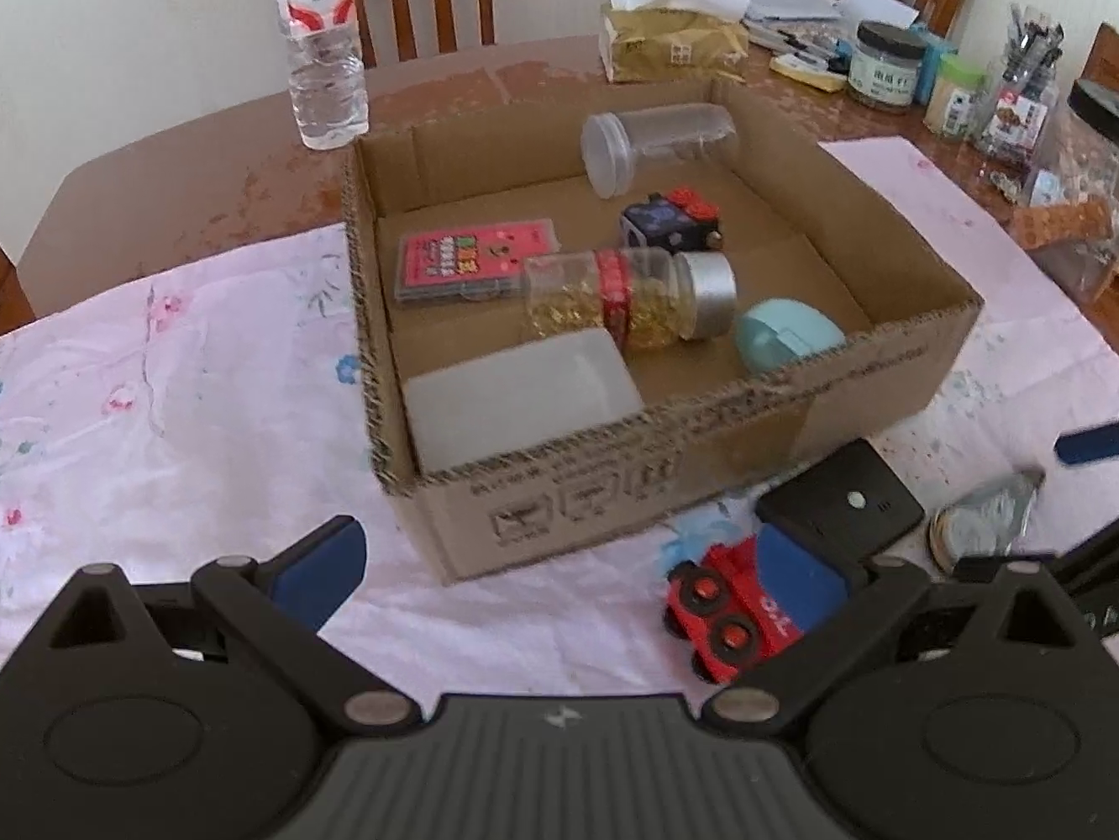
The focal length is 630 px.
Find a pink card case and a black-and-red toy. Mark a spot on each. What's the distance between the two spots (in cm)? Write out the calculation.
Pink card case: at (477, 259), depth: about 32.1 cm
Black-and-red toy: at (675, 217), depth: about 31.0 cm
Difference in the image plane: about 10.4 cm
Depth difference = 32.1 - 31.0 = 1.1 cm
Distance = sqrt(difference in the image plane^2 + depth difference^2) = sqrt(10.4^2 + 1.1^2) = 10.5 cm
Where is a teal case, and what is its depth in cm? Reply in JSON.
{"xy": [788, 335], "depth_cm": 26.8}
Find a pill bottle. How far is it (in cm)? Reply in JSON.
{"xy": [628, 297], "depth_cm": 25.7}
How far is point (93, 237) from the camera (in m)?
0.412
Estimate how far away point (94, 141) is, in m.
0.986
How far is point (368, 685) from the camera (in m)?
0.063
